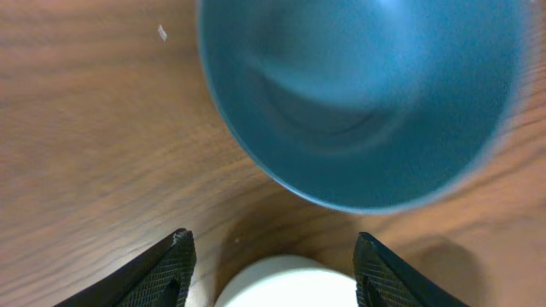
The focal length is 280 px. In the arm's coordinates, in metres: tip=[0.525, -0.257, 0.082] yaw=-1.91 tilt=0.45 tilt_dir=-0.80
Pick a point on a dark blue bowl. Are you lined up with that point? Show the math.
Dark blue bowl: at (364, 86)
Where the gripper would land: (242, 202)
Error right in the image ≈ 0.082 m
Error up in the image ≈ 0.078 m
Image right, in the arm's axes = (cos(yaw), sin(yaw)) = (cos(-1.91), sin(-1.91)) = (-0.333, -0.943)
Image up, in the arm's axes = (-sin(yaw), cos(yaw)) = (0.943, -0.333)
Move = error right · image right + error up · image up = 0.082 · (-0.333, -0.943) + 0.078 · (0.943, -0.333) = (0.046, -0.103) m
Target = tip + move = (0.525, -0.257) + (0.046, -0.103) = (0.571, -0.360) m
Length of the move = √(0.046² + (-0.103)²) = 0.113 m
Lined up (within 0.02 m)? 0.113 ≥ 0.02, so no
